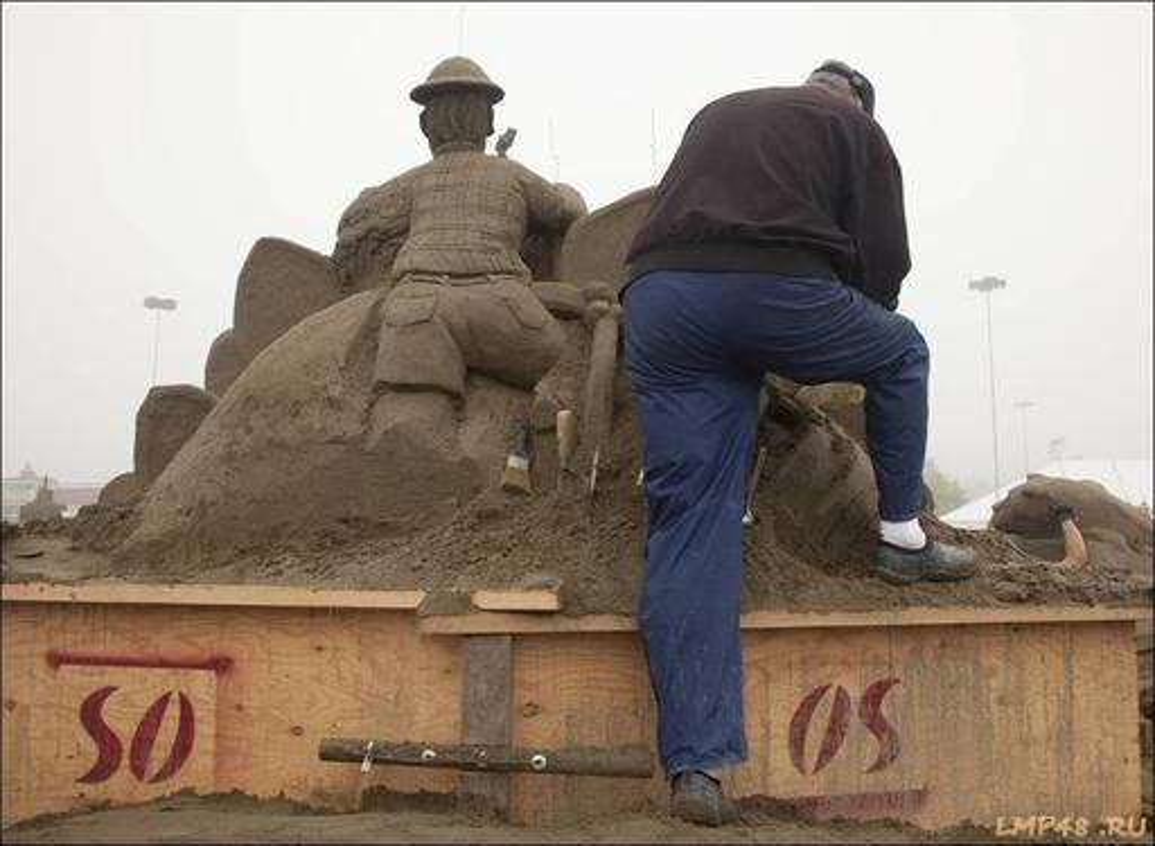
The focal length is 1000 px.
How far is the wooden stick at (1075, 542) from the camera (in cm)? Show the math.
Endpoints: (1071, 516), (1070, 568)
Physical span ≈ 18.8 cm
Span in pixels = sqrt((1071 - 1070)^2 + (568 - 516)^2) = 52 px
Distance from the camera = focal length * physical span / span in pixels = 1000 * 18.8 / 52 = 361.5 cm
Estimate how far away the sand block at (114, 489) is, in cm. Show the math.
Endpoints: (98, 493), (138, 493)
Physical span ≈ 20.5 cm
Span in pixels = 138 - 98 = 40 px
Distance from the camera = focal length * physical span / span in pixels = 1000 * 20.5 / 40 = 512.5 cm
